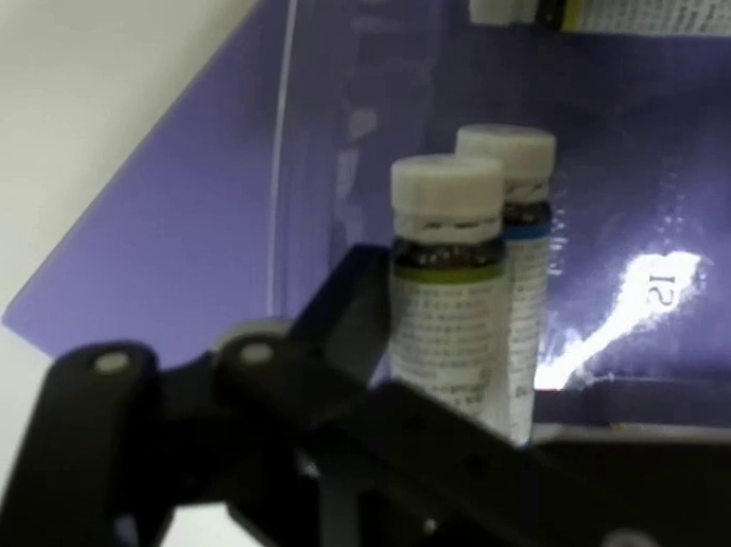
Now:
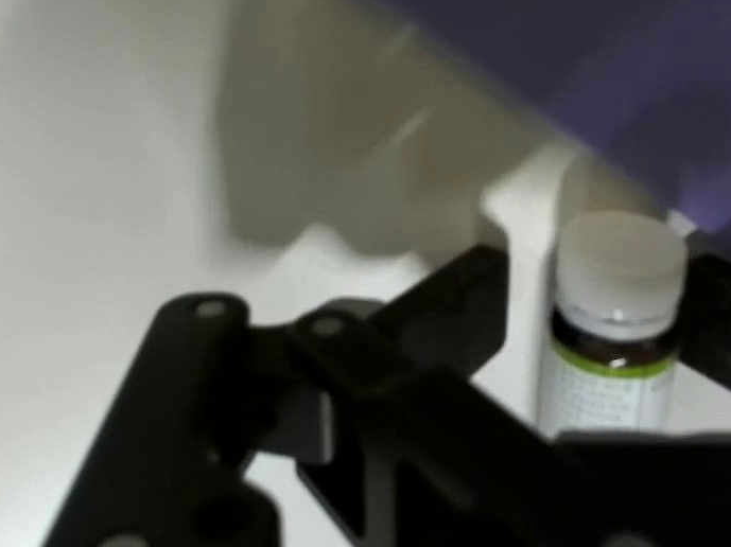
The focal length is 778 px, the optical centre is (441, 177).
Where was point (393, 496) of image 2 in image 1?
on the gripper
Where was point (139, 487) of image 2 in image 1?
on the gripper
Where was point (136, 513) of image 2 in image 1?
on the gripper
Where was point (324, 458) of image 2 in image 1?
on the gripper
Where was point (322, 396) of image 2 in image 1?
on the gripper
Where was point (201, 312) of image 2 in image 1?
on the gripper
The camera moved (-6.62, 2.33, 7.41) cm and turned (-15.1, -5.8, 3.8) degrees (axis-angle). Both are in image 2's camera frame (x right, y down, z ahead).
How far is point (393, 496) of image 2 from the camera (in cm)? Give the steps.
Match in image 1: it moves with the camera, so can't triangulate
Depth by eye ~ 8.9 cm
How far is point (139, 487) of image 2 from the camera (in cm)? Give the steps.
Match in image 1: it moves with the camera, so can't triangulate
Depth by eye ~ 8.3 cm
